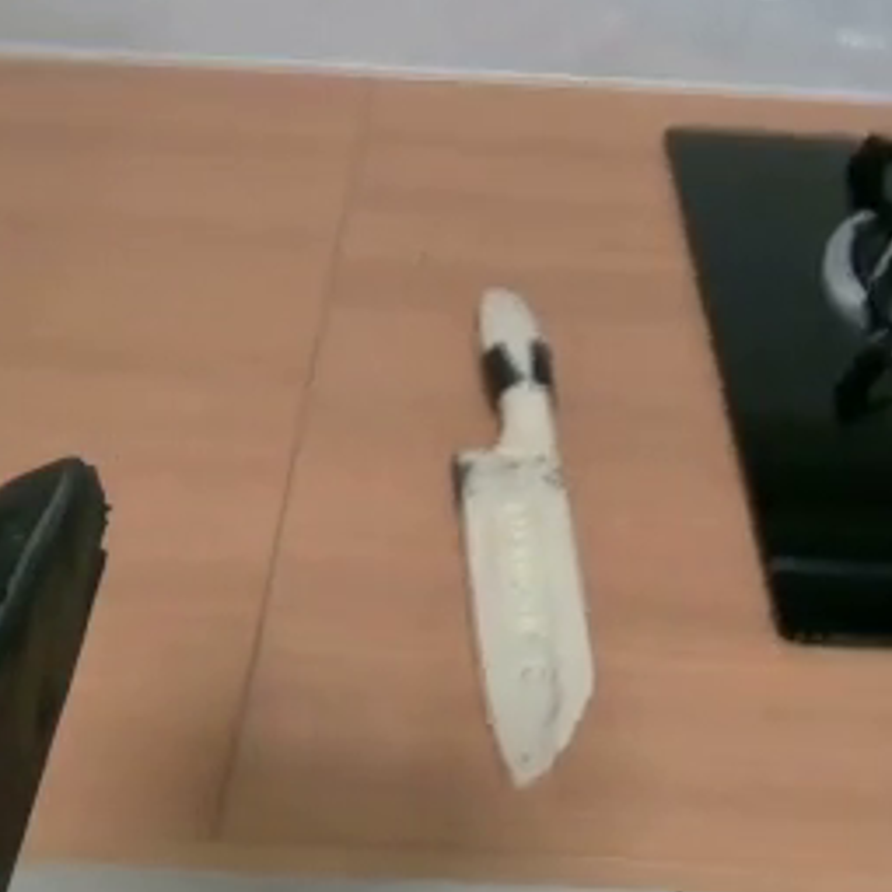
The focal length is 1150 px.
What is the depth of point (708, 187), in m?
0.677
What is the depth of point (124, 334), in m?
0.558
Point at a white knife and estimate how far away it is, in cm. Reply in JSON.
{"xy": [533, 634], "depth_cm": 42.3}
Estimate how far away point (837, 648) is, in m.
0.441
